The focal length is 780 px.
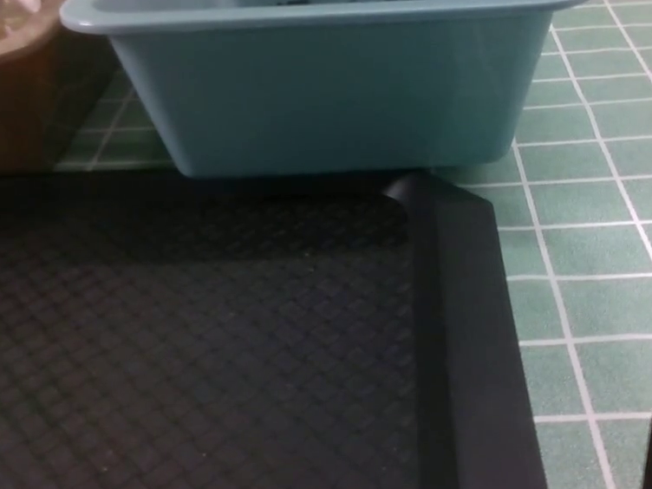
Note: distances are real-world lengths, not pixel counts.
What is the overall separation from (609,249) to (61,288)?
0.25 m

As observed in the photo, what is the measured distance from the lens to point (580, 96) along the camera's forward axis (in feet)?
1.56

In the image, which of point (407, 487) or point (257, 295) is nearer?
point (407, 487)

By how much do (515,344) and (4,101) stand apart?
0.27m

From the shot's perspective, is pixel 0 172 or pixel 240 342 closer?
pixel 240 342

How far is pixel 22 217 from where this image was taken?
1.359 ft

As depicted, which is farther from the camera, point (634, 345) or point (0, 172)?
point (0, 172)

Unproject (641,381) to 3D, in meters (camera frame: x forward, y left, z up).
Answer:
(0.294, -0.122, -0.053)

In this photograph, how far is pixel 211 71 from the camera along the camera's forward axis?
0.35 meters

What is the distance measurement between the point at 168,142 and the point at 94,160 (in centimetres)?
9.3

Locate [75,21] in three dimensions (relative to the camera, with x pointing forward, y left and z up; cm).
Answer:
(34.0, 10.1, 9.1)

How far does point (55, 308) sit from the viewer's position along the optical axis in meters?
0.36

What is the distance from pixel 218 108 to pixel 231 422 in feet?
0.49

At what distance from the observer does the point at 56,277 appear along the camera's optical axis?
0.37 m

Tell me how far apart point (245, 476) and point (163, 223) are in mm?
163

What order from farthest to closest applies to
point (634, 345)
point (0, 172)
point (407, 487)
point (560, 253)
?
point (0, 172) > point (560, 253) > point (634, 345) > point (407, 487)

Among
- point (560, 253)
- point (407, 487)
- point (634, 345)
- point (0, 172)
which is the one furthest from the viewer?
point (0, 172)

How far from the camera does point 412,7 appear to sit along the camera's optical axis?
322 millimetres

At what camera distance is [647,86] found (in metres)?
0.48

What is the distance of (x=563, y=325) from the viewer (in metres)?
0.32

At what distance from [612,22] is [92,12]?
379 mm

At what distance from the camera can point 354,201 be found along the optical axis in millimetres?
399

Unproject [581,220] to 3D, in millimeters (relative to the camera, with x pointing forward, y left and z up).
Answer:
(377, -125, 12)
